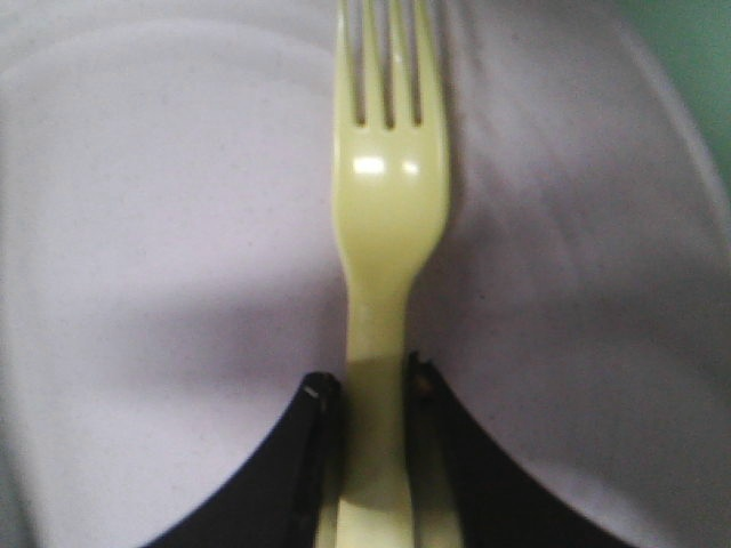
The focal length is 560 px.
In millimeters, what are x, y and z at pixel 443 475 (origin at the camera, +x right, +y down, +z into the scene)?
(11, 29, 77)

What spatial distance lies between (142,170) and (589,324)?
10.6 cm

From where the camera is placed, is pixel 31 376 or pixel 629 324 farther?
pixel 31 376

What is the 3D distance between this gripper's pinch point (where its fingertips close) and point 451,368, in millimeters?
21

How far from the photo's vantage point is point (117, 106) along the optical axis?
129mm

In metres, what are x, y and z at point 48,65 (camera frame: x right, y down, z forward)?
(-0.071, -0.044, 0.129)

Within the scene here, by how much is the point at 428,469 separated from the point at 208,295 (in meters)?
0.071

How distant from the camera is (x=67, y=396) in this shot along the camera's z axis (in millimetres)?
142

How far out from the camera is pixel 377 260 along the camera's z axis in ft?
0.371

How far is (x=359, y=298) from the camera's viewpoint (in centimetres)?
11.4

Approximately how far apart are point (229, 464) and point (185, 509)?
18 millimetres

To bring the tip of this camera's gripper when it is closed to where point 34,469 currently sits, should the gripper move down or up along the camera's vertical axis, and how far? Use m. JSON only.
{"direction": "down", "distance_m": 0.022}

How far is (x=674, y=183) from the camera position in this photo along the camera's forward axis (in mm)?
117

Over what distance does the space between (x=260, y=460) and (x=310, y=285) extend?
2.19 inches

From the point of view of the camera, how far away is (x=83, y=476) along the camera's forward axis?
14.5 cm

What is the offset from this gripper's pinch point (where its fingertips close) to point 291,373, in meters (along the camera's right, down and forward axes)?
(-0.020, -0.005, 0.019)

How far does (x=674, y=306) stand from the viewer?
119 mm

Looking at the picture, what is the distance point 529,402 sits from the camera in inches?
4.93

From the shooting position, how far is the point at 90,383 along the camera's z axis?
0.462ft

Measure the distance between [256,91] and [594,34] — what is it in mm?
72

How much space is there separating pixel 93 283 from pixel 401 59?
0.293ft

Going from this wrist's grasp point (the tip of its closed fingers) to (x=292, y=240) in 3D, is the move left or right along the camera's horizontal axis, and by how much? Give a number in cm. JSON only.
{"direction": "left", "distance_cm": 1.9}

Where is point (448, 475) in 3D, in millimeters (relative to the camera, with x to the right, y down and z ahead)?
(12, 29, 76)

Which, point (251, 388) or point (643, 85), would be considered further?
point (251, 388)
